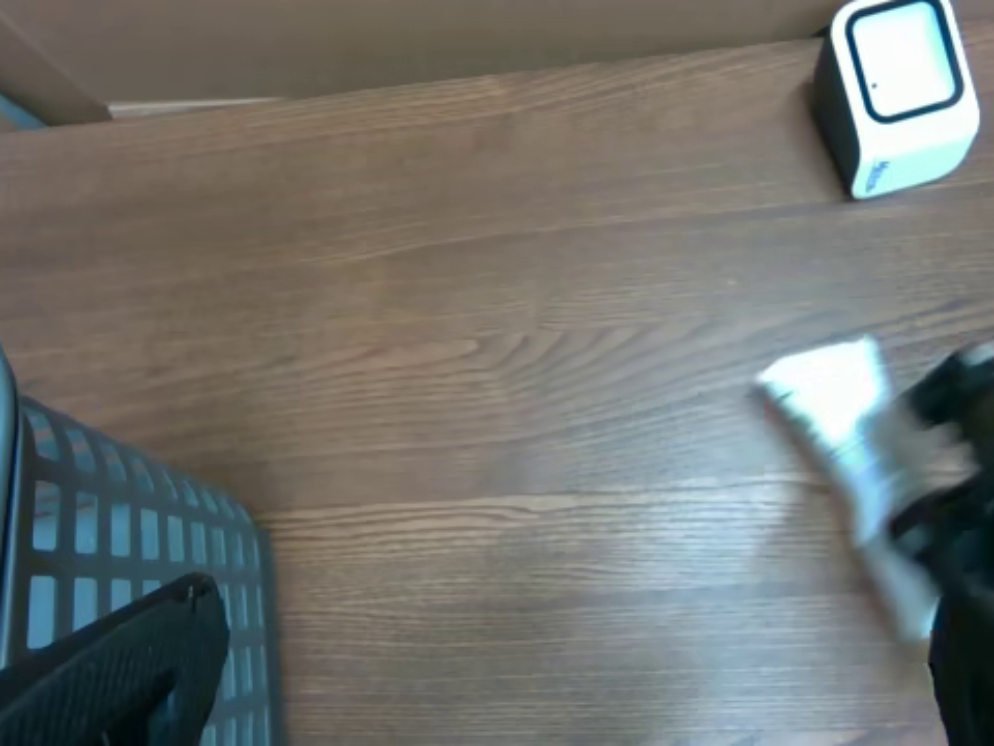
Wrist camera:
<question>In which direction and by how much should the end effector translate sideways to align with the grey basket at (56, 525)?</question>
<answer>Left 208 mm.</answer>
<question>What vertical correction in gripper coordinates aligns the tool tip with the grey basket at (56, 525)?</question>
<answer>Down 101 mm.</answer>
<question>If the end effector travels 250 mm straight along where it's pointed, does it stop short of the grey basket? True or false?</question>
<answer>False.</answer>
